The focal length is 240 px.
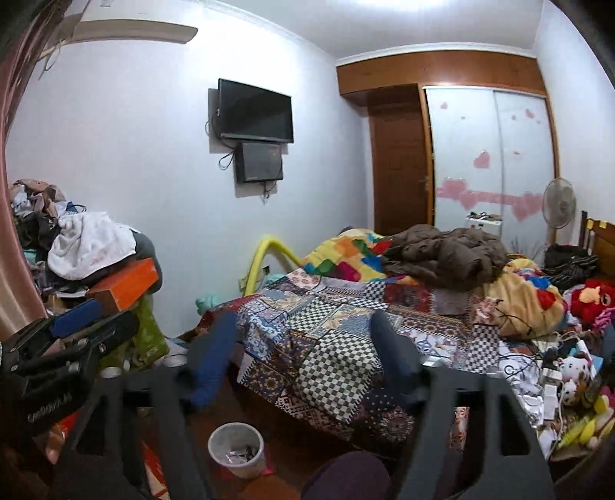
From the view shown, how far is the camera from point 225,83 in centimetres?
120.6

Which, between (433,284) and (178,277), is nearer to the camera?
(433,284)

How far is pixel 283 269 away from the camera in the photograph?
206.0 centimetres

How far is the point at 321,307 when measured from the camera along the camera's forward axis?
886mm

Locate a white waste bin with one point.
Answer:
(238, 465)

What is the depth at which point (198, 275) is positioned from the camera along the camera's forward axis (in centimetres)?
141.7

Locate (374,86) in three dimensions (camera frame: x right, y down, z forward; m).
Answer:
(0.862, -1.932, 2.137)

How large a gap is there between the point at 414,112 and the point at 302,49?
163.5 cm

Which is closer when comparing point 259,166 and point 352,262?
point 352,262

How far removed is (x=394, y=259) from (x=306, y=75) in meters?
2.053

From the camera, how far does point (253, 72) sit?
1441 millimetres

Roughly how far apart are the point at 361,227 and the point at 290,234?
4.959 ft

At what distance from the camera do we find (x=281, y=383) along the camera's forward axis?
64.9 cm

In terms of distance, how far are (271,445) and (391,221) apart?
10.072 ft

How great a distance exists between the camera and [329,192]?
247.3 centimetres

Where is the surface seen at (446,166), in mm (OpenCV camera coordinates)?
(1501, -905, 1986)

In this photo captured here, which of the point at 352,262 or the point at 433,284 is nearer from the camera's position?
the point at 433,284

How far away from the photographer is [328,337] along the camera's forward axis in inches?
27.34
